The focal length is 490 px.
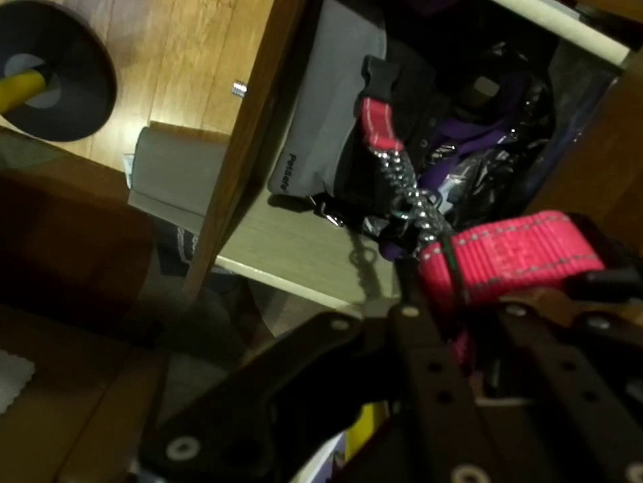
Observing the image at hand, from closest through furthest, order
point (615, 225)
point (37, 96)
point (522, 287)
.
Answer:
point (522, 287), point (615, 225), point (37, 96)

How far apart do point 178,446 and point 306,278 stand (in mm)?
384

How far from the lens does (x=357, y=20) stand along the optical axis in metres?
0.403

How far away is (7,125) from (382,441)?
160.3 cm

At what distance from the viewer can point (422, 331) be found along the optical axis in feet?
0.381

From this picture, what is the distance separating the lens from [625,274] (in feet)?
0.420

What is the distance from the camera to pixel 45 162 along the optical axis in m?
1.443

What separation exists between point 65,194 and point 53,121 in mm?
228

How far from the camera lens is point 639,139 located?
0.279 metres

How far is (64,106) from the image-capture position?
1.343 m

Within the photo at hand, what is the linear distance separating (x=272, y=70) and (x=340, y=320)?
256mm

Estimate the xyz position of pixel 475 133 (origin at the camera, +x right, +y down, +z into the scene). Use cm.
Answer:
(16.2, -11.4, 51.0)

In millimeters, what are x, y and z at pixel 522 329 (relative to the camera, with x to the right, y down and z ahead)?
(49, 21, 117)

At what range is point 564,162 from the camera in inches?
13.51

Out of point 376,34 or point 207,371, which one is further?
point 207,371

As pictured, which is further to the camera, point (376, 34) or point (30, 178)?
point (30, 178)

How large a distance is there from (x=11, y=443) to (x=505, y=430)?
4.476 feet

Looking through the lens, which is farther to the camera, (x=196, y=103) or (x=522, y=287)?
(x=196, y=103)

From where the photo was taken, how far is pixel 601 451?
71 mm

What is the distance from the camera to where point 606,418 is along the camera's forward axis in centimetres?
7.9

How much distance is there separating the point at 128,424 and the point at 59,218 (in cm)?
64.9

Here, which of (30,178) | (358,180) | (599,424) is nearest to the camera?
(599,424)

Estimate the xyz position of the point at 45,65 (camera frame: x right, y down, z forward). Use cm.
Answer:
(-70.2, -44.8, 128.7)
